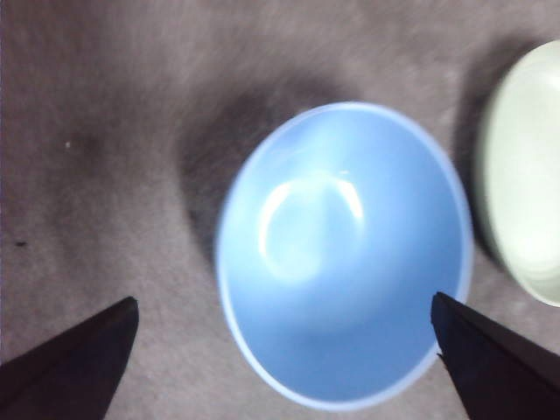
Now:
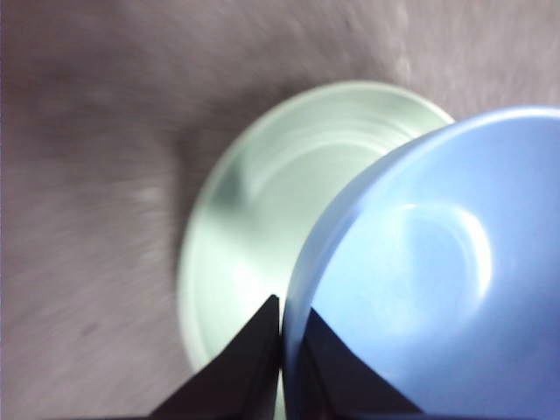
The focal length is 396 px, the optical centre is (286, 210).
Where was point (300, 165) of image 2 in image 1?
[535, 97]
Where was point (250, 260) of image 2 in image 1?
[500, 148]
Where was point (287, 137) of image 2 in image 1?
[539, 71]
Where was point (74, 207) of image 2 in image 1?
[417, 66]
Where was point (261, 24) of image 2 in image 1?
out of view
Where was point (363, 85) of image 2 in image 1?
out of view
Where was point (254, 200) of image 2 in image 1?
[508, 108]
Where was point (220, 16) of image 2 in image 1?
out of view
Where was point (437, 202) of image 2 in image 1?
out of view
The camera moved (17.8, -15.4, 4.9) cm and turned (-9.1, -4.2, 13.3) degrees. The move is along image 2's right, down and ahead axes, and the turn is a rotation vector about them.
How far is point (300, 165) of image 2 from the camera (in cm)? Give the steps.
Same point in image 1: (535, 97)
Lens distortion: small
With the camera's turn undone = (535, 97) rotated by (9.1, 4.2, -13.3) degrees = (553, -49)
Disparity in x = 553 - 300 = 253 px
Pixels from centre = 553 - 286 = 267 px
Depth = (focal length * move right - pixels from centre * move ahead) / disparity = (396 * 17.8 - 267 * 4.9) / 253 = (7048.8 - 1308.3) / 253 = 5740.5 / 253 = 22.7 cm
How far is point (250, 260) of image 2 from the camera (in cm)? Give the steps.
Same point in image 1: (500, 148)
Lens distortion: small
With the camera's turn undone = (500, 148) rotated by (9.1, 4.2, -13.3) degrees = (521, 21)
Disparity in x = 521 - 250 = 271 px
Pixels from centre = 521 - 286 = 235 px
Depth = (focal length * move right - pixels from centre * move ahead) / disparity = (396 * 17.8 - 235 * 4.9) / 271 = (7048.8 - 1151.5) / 271 = 5897.3 / 271 = 21.8 cm
